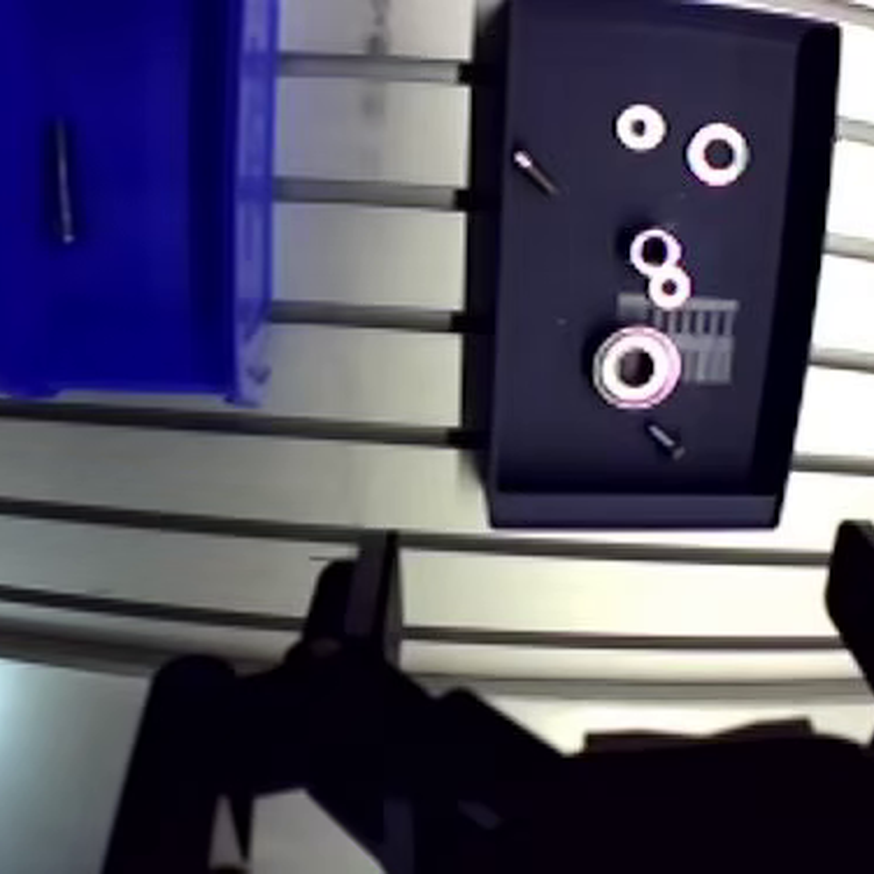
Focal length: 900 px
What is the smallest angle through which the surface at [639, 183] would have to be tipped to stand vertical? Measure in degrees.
89°

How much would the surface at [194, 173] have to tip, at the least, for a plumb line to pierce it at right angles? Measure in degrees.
1°

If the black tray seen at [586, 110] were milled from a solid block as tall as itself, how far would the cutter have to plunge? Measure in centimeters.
2.4 cm

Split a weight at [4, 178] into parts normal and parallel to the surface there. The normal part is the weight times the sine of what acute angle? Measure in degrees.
4°

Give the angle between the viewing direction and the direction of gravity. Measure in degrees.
22°

